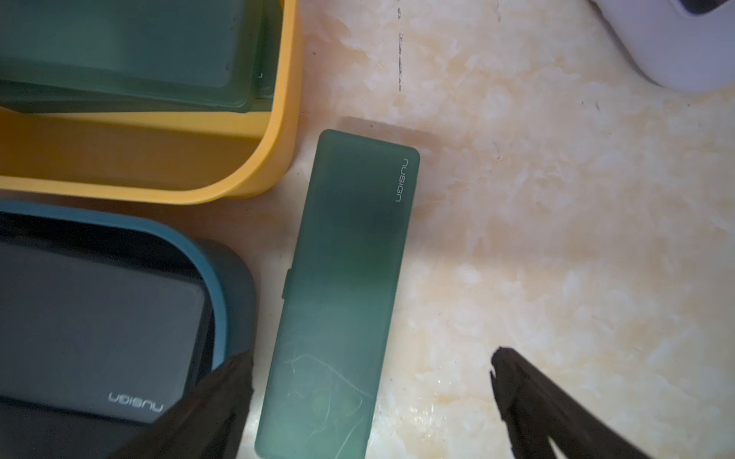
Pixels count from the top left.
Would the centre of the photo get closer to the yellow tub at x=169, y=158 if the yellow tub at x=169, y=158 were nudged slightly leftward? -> No
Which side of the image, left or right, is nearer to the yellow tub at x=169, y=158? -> Left
